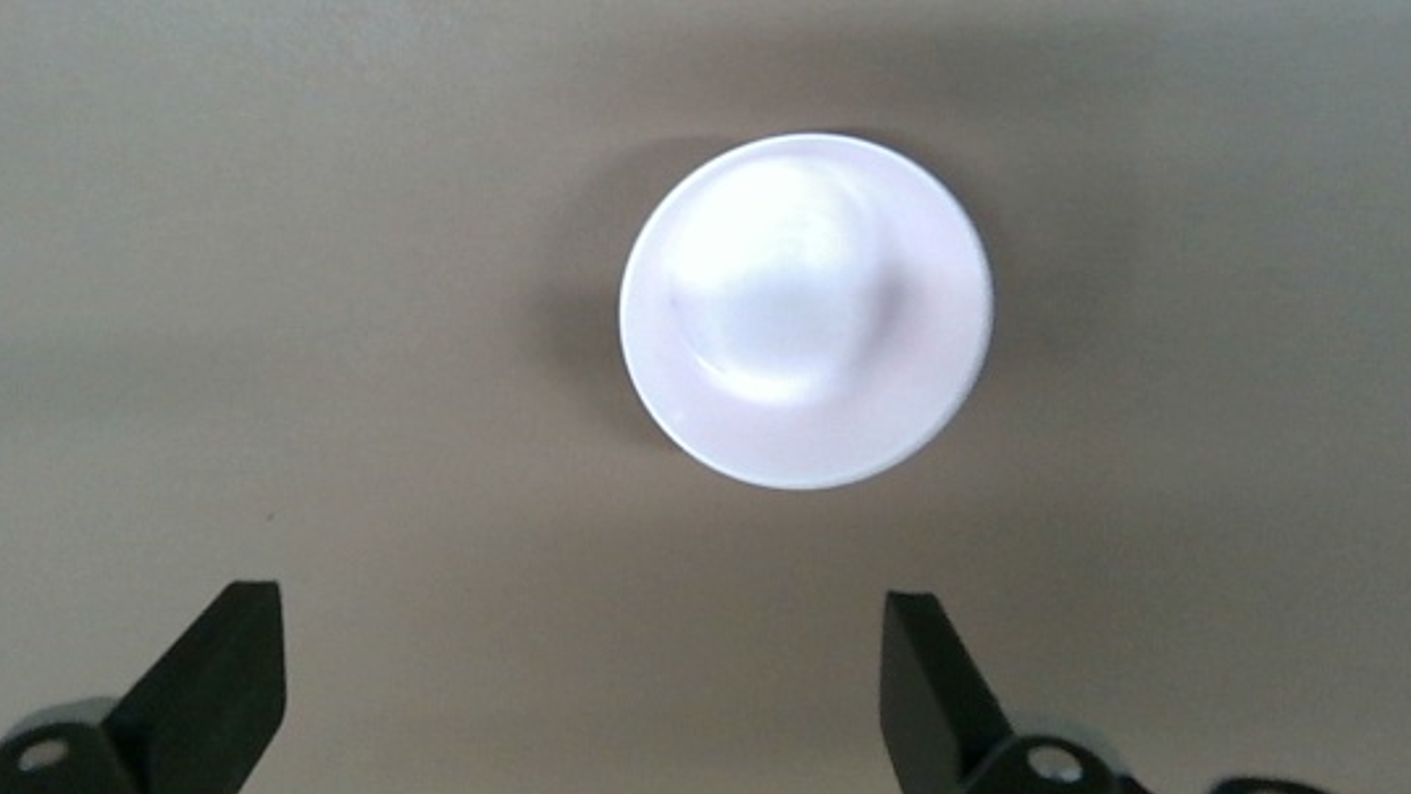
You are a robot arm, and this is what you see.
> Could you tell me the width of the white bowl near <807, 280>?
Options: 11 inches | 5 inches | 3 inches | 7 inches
5 inches
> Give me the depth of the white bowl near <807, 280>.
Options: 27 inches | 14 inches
14 inches
